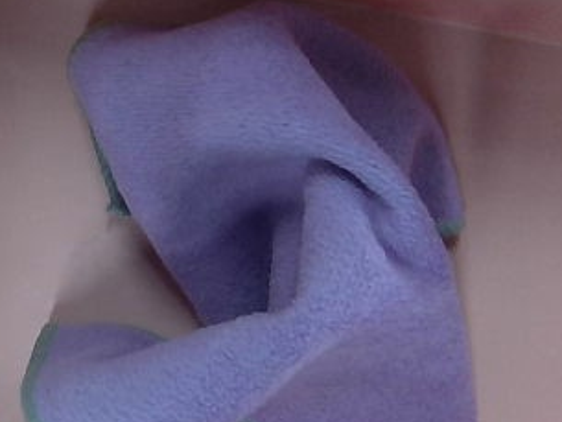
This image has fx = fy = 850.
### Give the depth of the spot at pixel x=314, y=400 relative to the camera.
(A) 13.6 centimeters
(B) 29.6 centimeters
(B) 29.6 centimeters

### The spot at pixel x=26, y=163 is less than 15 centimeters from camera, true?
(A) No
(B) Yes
(A) No

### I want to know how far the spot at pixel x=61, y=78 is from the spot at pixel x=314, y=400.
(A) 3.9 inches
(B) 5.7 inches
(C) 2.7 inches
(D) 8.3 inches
(B) 5.7 inches

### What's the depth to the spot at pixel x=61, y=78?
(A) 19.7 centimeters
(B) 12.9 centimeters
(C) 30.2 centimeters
(C) 30.2 centimeters

